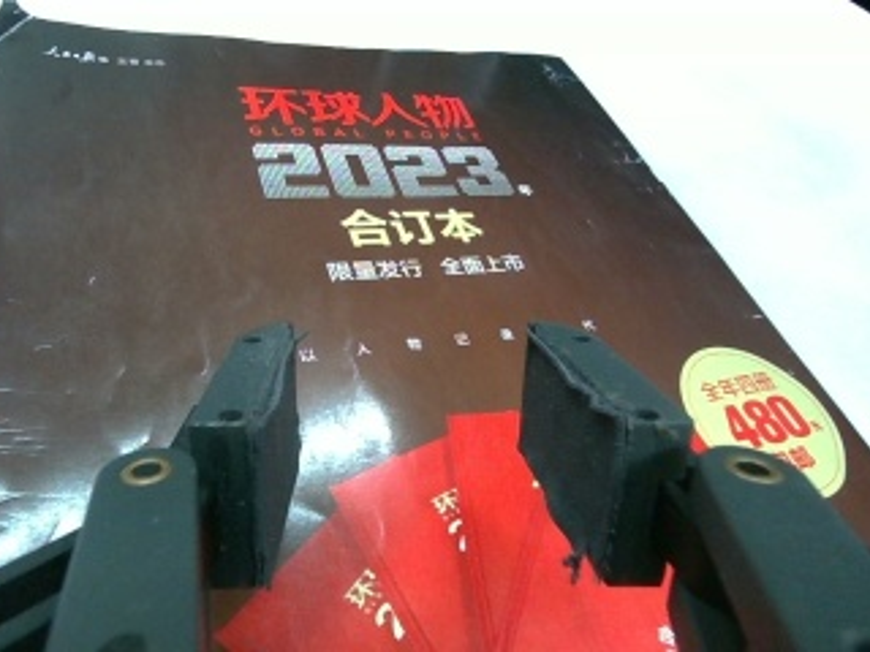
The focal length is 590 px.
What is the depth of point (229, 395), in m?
0.076
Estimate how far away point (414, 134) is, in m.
0.191
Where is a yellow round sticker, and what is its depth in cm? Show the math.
Location: (754, 411)
Endpoints: (679, 376), (841, 448)
Span in the image = sqrt((841 - 679)**2 + (448 - 376)**2) = 177 px
Physical span ~ 4.5 cm
Distance = focal length * physical span / span in the image = 590 * 4.5 / 177 = 15.0 cm
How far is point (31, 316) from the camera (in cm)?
12.0
